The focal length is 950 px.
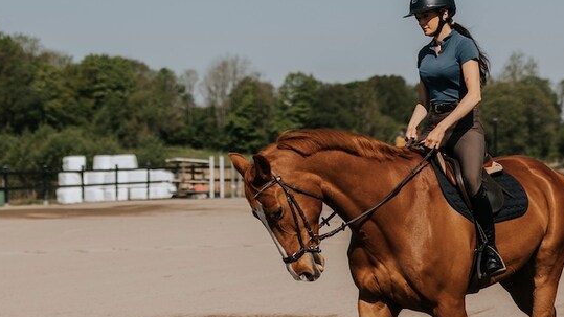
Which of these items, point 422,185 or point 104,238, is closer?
point 422,185

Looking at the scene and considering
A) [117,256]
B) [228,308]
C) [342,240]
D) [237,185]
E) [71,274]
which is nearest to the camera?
[228,308]

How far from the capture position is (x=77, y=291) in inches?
498

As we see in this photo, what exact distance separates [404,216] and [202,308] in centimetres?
630

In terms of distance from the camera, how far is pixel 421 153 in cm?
555

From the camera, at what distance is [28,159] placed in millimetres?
46849

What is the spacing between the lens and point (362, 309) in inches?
204

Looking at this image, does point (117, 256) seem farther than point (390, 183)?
Yes

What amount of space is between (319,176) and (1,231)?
19818mm

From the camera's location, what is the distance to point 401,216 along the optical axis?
5.17 m

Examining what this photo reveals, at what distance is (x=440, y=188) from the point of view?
17.7ft

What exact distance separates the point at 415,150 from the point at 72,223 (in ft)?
71.8

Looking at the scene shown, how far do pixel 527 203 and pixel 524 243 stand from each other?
26cm

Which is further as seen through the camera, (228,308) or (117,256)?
(117,256)

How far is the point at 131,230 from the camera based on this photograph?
926 inches

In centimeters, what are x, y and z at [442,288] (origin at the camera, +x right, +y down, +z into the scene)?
(86, 70, 513)

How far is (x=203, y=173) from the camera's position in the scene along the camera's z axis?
48734 millimetres

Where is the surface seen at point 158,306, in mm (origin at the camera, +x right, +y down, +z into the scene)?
(-1468, 1754, 11284)

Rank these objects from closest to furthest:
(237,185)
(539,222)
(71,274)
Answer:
(539,222) < (71,274) < (237,185)

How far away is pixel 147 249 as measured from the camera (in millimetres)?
18629

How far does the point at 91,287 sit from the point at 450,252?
28.6 feet

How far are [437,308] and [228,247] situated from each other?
13849 mm

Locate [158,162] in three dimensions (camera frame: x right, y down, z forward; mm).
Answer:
(-6561, 225, 50599)
